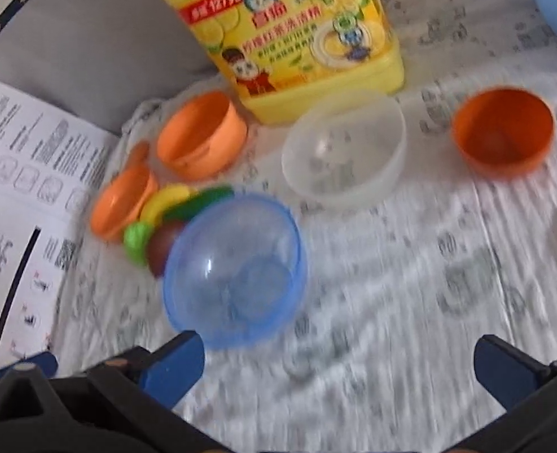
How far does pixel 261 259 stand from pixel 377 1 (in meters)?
0.215

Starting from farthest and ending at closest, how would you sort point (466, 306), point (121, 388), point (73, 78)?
point (73, 78), point (466, 306), point (121, 388)

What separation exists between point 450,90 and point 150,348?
0.318 meters

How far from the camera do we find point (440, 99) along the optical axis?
0.297m

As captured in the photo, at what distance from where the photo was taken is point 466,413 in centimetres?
18.6

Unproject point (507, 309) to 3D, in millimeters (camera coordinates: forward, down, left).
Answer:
(203, 46, -125)

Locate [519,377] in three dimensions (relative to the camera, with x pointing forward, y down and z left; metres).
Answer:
(0.089, 0.039, -0.060)

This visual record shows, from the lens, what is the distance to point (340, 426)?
0.711 feet

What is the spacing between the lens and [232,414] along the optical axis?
25.5 centimetres

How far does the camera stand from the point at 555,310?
187 mm

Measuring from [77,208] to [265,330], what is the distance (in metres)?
0.432

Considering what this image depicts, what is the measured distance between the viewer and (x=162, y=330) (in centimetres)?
32.5

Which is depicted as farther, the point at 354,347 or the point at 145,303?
the point at 145,303

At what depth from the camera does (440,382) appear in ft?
0.664

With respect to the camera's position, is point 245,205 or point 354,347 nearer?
point 354,347

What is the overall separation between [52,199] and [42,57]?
22.6cm

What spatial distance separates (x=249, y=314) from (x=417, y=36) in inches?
11.08

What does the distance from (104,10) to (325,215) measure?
1.366 feet

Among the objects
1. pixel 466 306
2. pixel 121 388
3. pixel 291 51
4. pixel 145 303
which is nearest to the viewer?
pixel 121 388

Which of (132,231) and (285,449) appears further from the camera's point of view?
(132,231)

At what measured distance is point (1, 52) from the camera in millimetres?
539

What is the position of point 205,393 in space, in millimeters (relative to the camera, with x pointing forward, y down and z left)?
(274, 115, 54)

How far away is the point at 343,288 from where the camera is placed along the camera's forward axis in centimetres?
26.2
